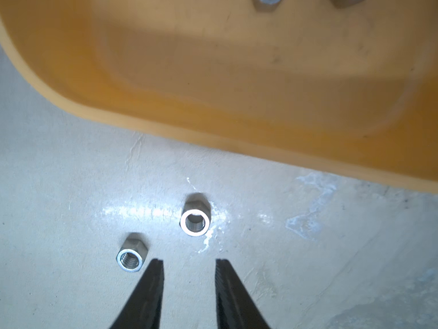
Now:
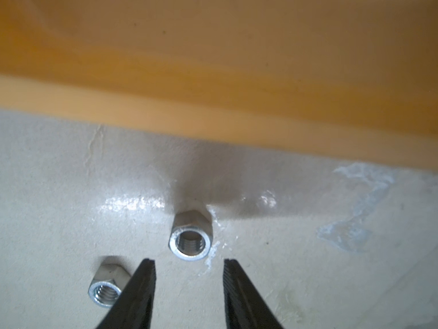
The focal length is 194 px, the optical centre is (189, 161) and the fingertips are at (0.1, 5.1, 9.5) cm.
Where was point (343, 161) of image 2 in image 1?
[302, 171]
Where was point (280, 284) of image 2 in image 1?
[259, 263]
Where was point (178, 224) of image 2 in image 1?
[187, 210]
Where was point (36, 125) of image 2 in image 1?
[96, 133]
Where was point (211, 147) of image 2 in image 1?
[213, 156]
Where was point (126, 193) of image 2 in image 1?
[151, 184]
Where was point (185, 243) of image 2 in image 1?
[190, 224]
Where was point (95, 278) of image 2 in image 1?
[123, 247]
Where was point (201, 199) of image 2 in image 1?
[204, 193]
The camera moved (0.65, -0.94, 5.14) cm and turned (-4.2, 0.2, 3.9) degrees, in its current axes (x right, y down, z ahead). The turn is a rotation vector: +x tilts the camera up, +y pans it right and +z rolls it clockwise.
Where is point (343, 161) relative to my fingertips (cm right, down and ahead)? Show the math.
Match in image 1: (302, 171)
Lens distortion: small
Corrected for the turn = (302, 171) rotated by (4.2, -0.2, -3.9) degrees = (301, 149)
Shift in x = 301 - 343 = -42 px
Pixels from centre = 301 - 189 = 112 px
Depth = (focal length × move right - pixels from centre × move ahead) / shift = (194 × 0.65 - 112 × 5.14) / (-42) = (126.1 - 575.68) / (-42) = -449.58 / (-42) = 10.7 cm
Right of the camera = (x - centre x) × depth / focal length = (343 - 189) × 10.7 / 194 = 8.5 cm
Down from the camera = (y - centre y) × depth / focal length = (161 - 161) × 10.7 / 194 = 0.0 cm
Offset = (right, down, depth) - fingertips = (8.5, 0.0, 10.7) - (0.1, 5.1, 9.5) = (8.4, -5.1, 1.2) cm
Between the fingers? no
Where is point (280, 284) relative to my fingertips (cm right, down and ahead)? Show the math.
Match in image 1: (259, 263)
Lens distortion: small
Corrected for the turn = (259, 263) rotated by (4.2, -0.2, -3.9) degrees = (262, 241)
Shift in y = 241 - 284 = -43 px
Pixels from centre = 241 - 161 = 80 px
Depth = (focal length × move down - pixels from centre × move ahead) / shift = (194 × (-0.94) - 80 × 5.14) / (-43) = (-182.36 - 411.2) / (-43) = -593.56 / (-43) = 13.8 cm
Right of the camera ≈ 6.5 cm
Down from the camera ≈ 8.1 cm
Offset = (right, down, depth) - fingertips = (6.5, 8.1, 13.8) - (0.1, 5.1, 9.5) = (6.4, 3.0, 4.3) cm
Between the fingers? no
